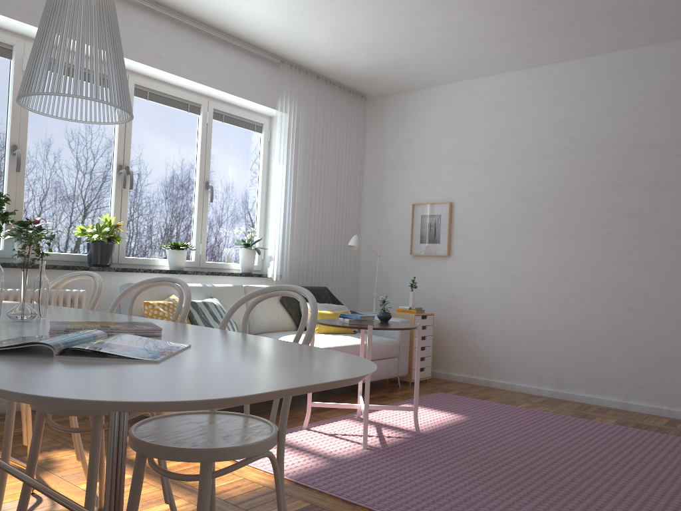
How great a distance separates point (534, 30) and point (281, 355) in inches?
162

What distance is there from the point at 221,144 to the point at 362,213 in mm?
1830

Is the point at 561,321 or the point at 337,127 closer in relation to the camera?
the point at 561,321

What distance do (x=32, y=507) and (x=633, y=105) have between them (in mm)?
4871

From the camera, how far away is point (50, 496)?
1.52m

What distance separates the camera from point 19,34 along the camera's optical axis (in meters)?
3.90

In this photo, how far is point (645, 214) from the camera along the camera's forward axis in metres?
4.67

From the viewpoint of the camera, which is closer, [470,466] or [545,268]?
[470,466]

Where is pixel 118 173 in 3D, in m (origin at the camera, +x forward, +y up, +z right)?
(4.46, 0.70, -1.68)

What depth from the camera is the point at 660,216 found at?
4600mm

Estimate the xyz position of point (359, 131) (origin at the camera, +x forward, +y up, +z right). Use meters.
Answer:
(6.24, 1.42, 0.20)

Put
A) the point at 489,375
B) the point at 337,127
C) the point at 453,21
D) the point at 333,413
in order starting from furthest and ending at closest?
the point at 337,127, the point at 489,375, the point at 453,21, the point at 333,413

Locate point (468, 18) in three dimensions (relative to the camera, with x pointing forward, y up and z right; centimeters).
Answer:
(439, 183, 95)

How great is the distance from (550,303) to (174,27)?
3.82 m

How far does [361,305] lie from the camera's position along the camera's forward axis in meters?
6.40

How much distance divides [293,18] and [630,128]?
2827mm

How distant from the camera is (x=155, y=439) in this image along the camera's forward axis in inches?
60.0

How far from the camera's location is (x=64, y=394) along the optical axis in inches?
32.5

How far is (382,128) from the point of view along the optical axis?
633 centimetres

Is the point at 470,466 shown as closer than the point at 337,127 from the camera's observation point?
Yes

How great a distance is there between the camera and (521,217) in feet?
17.4

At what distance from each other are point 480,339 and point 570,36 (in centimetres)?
268

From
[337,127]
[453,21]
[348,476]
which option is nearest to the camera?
[348,476]
